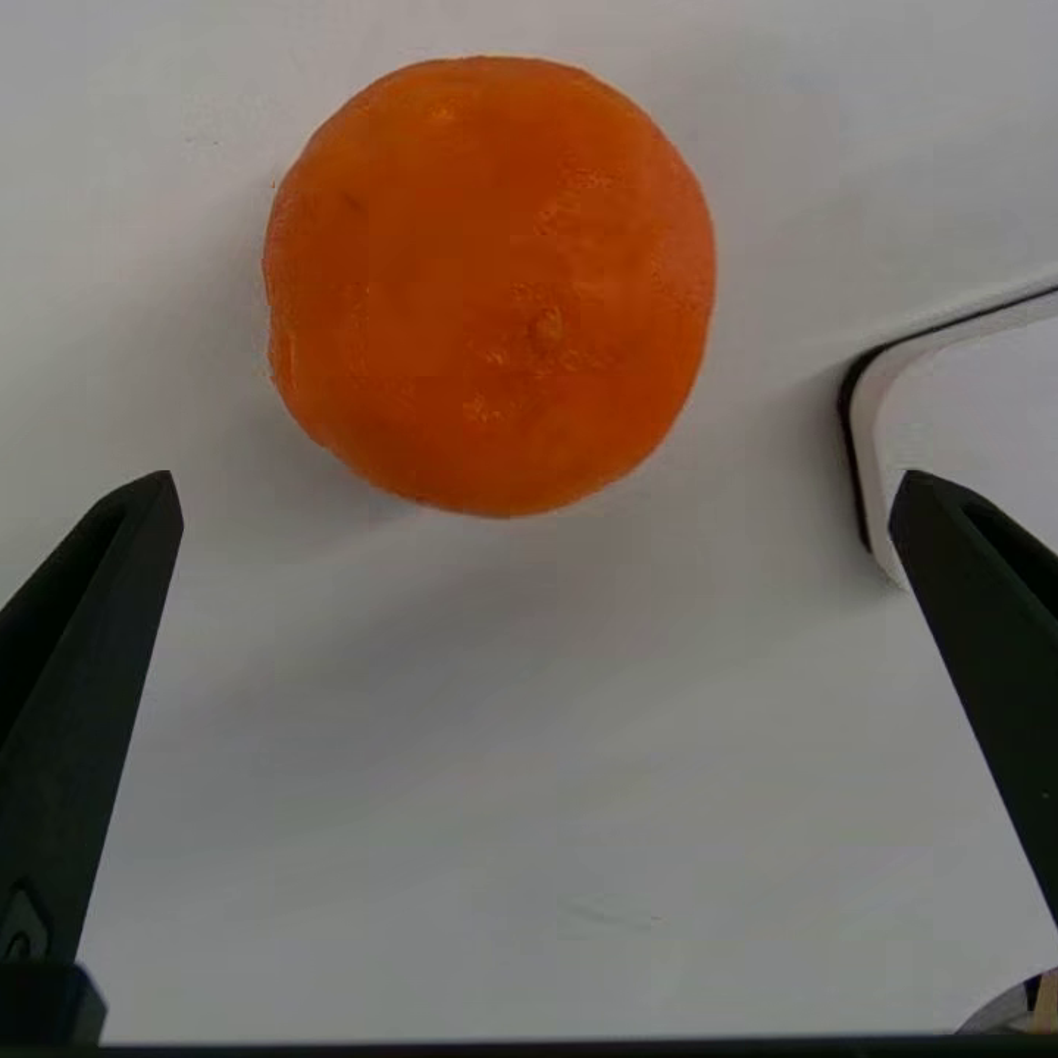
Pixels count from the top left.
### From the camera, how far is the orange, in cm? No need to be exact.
13

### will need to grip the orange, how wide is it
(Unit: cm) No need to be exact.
7

